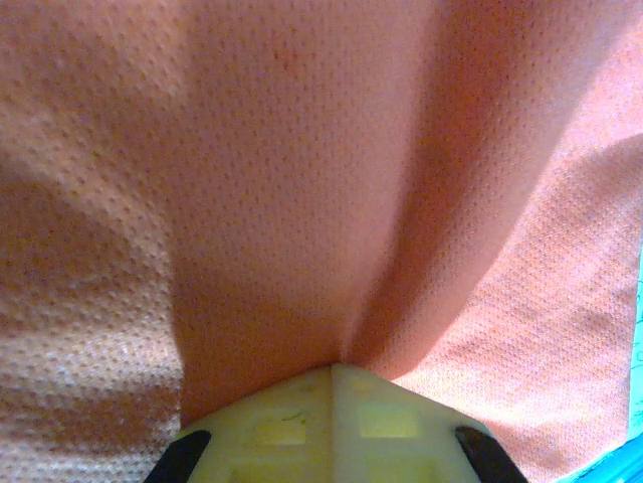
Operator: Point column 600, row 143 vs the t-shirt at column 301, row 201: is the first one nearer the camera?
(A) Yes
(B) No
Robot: B
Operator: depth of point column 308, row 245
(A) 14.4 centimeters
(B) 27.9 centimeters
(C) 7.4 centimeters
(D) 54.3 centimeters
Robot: C
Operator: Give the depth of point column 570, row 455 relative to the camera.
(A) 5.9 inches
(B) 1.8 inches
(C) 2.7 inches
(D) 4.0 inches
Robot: A
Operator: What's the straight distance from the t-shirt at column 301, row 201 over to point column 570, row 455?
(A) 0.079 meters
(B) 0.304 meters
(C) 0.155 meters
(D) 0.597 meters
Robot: C
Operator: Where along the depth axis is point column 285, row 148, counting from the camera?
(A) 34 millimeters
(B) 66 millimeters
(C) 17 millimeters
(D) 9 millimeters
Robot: B
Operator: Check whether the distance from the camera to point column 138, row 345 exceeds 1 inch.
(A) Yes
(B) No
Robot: A
